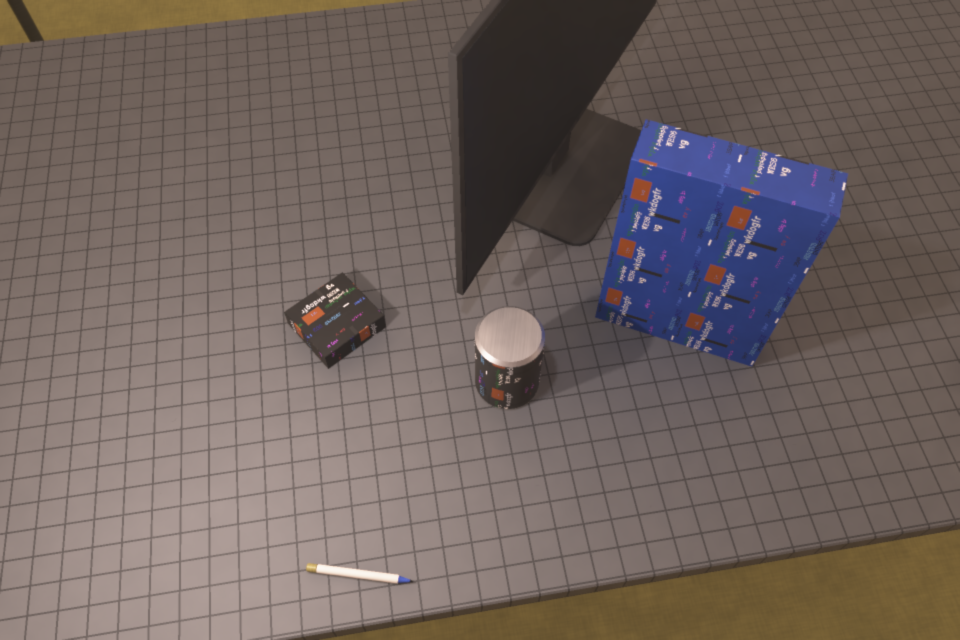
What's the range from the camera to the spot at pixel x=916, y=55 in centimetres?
127

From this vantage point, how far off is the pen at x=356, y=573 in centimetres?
87

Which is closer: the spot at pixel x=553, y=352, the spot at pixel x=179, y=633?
spot at pixel x=179, y=633

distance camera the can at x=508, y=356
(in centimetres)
89

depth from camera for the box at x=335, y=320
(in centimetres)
100

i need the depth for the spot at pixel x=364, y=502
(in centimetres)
92

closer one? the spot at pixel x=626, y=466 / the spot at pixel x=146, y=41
spot at pixel x=626, y=466

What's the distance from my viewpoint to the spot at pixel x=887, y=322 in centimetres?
104

